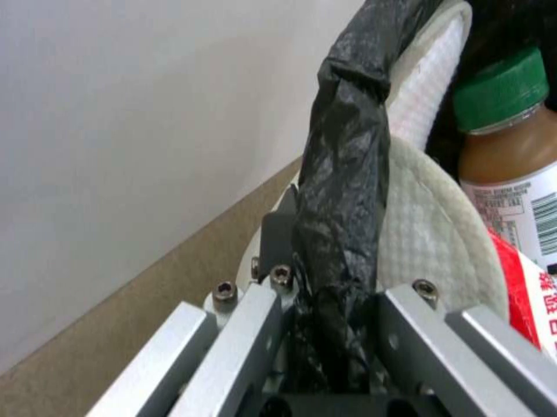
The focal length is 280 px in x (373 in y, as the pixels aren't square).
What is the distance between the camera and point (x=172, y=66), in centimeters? I'd estimate 33.4cm.
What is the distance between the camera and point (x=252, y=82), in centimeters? I'd estimate 42.6cm.
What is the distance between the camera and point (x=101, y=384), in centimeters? I'd estimate 36.8cm.
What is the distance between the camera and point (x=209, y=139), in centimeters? I'd estimate 41.8cm.
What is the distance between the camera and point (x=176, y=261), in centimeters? I'd estimate 45.1cm.
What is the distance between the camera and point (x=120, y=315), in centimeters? I'd estimate 40.3cm.
